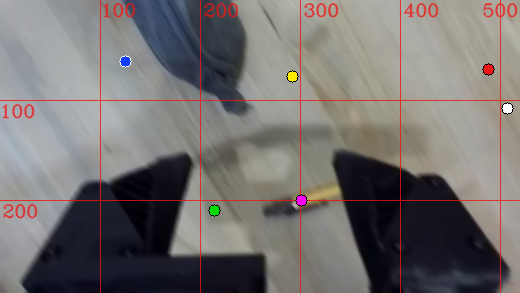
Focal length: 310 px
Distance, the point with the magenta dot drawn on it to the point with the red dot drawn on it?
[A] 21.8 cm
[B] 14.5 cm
A
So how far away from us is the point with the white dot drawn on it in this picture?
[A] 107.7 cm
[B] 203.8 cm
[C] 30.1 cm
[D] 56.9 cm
C
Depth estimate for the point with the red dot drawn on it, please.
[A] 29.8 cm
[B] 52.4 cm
A
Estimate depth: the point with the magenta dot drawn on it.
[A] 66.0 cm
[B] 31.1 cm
B
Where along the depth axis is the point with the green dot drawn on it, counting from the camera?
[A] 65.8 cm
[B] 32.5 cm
B
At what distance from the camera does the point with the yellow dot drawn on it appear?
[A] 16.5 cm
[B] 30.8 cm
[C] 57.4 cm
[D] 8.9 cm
B
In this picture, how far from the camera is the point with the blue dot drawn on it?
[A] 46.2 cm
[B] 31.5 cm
B
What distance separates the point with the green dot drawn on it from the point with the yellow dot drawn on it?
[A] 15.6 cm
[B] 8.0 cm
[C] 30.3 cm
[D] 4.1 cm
A
